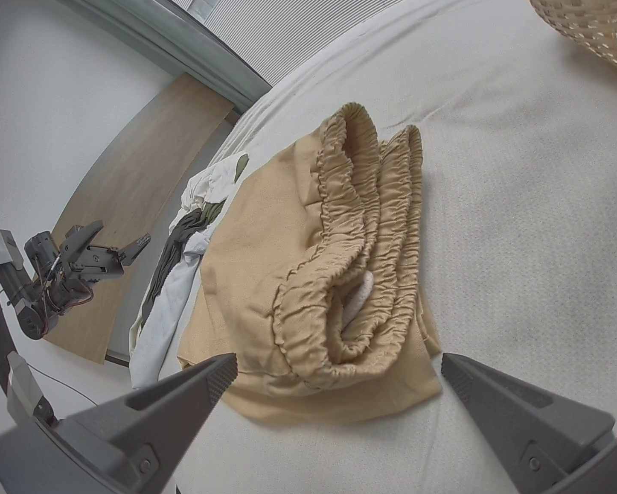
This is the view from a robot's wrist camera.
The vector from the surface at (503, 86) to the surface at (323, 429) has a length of 252 mm.
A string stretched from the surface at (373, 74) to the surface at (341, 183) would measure 259 mm.
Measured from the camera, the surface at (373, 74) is 251 mm away.
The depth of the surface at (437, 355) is 79 mm.
